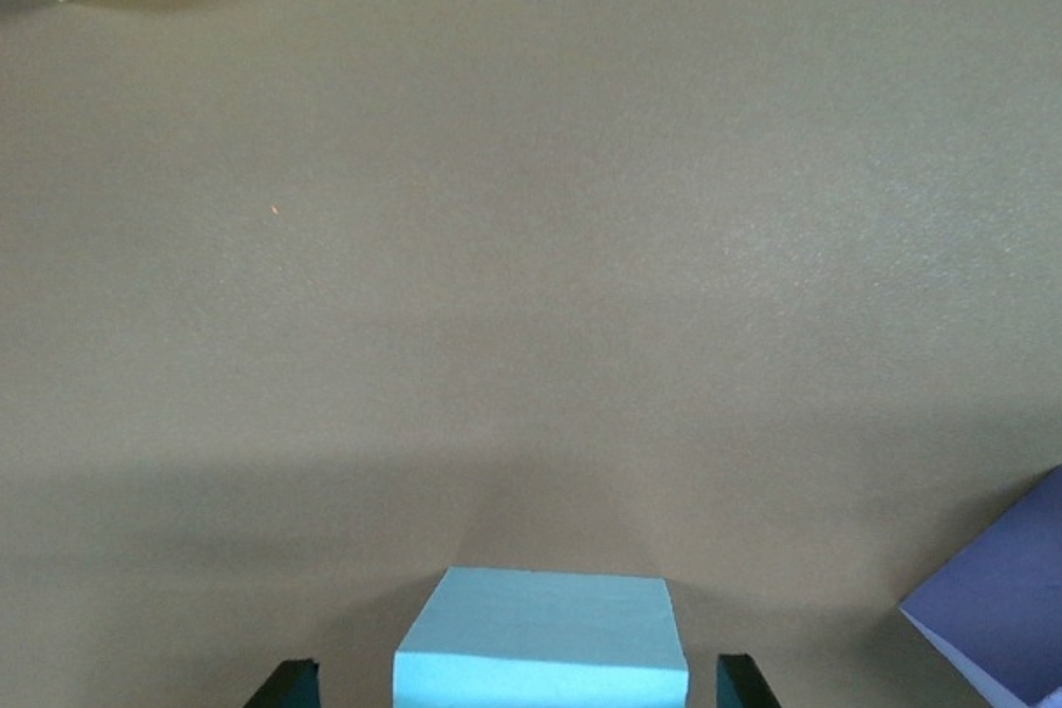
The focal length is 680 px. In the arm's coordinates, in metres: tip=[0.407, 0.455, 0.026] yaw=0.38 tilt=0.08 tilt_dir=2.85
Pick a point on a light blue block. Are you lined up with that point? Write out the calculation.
Light blue block: at (542, 682)
Spot straight below the gripper: (518, 668)
Offset right in the image ~ 0.009 m
Offset up in the image ~ 0.011 m, after correcting for the viewing angle (in raw pixels, the point is below the landing spot)
Image right, in the arm's axes = (cos(yaw), sin(yaw)) = (cos(0.38), sin(0.38)) = (0.929, 0.371)
Image up, in the arm's axes = (-sin(yaw), cos(yaw)) = (-0.371, 0.929)
Move = offset right * image right + offset up * image up = 0.009 * (0.929, 0.371) + 0.011 * (-0.371, 0.929) = (0.004, 0.014) m
New position = tip + move = (0.407, 0.455) + (0.004, 0.014) = (0.411, 0.469) m
Length of the move = sqrt(0.004**2 + 0.014**2) = 0.015 m
Lined up (within 0.02 m)? 0.015 < 0.02, so yes
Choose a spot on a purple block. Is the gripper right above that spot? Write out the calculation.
Purple block: at (1019, 610)
Spot straight below the gripper: (518, 668)
Offset right in the image ~ 0.116 m
Offset up in the image ~ 0.016 m
Image right, in the arm's axes = (cos(yaw), sin(yaw)) = (cos(0.38), sin(0.38)) = (0.929, 0.371)
Image up, in the arm's axes = (-sin(yaw), cos(yaw)) = (-0.371, 0.929)
Move = offset right * image right + offset up * image up = 0.116 * (0.929, 0.371) + 0.016 * (-0.371, 0.929) = (0.102, 0.058) m
New position = tip + move = (0.407, 0.455) + (0.102, 0.058) = (0.509, 0.513) m
Length of the move = sqrt(0.102**2 + 0.058**2) = 0.117 m
Lined up (within 0.02 m)? 0.117 >= 0.02, so no
